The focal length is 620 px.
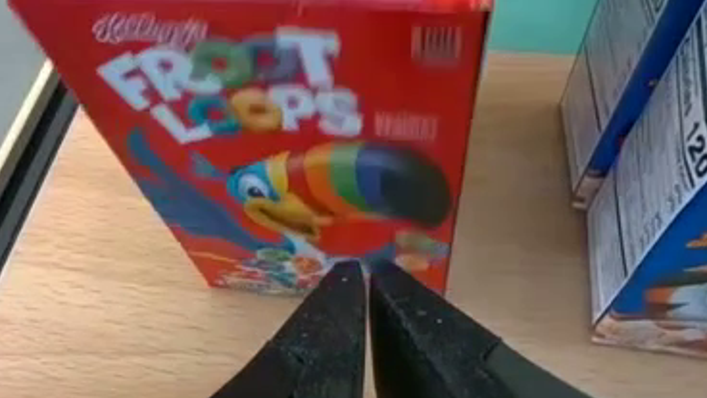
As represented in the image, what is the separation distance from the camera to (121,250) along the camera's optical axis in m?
0.20

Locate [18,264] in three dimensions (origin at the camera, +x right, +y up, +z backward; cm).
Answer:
(-11.2, -2.2, -20.0)

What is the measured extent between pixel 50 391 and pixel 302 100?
13.3cm

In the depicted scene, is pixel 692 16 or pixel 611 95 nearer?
pixel 692 16

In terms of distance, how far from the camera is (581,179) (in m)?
0.19

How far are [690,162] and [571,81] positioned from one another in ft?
0.32

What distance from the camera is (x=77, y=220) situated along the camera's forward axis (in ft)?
0.68

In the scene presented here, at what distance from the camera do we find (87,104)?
108 millimetres

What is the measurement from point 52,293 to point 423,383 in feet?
0.53

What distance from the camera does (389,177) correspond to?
0.394 ft

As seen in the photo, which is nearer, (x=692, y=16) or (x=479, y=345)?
(x=479, y=345)

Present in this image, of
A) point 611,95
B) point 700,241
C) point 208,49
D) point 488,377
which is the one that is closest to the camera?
point 488,377

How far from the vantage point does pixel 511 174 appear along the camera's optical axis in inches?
8.28

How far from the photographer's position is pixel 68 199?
0.698 ft

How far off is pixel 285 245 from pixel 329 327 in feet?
0.26

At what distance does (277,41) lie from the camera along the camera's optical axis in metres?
0.09

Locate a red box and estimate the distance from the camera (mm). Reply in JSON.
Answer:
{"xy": [264, 77], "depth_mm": 98}

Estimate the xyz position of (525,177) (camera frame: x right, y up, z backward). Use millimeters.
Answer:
(56, 7, -209)
